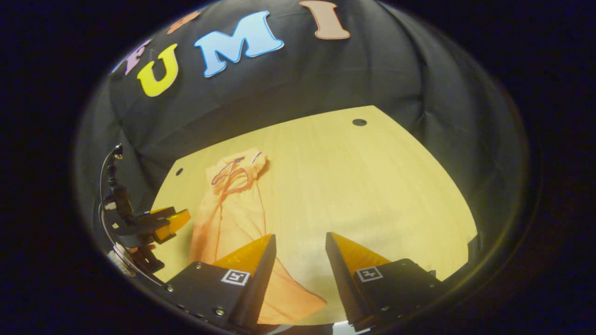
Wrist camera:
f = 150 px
How far apart are the shirt at pixel (228, 209) and the surface at (208, 228) in real space, point to point? Reply in plain English.
Straight line: 2.9 inches.
Any desk in view?
yep
What's the distance from my viewpoint to the surface at (251, 105)? Reply in plain English.
21.4 inches from the camera.
ok so the surface at (294, 190) and the surface at (314, 265), which one is further away from the camera in this shot
Reply in plain English.
It's the surface at (294, 190).
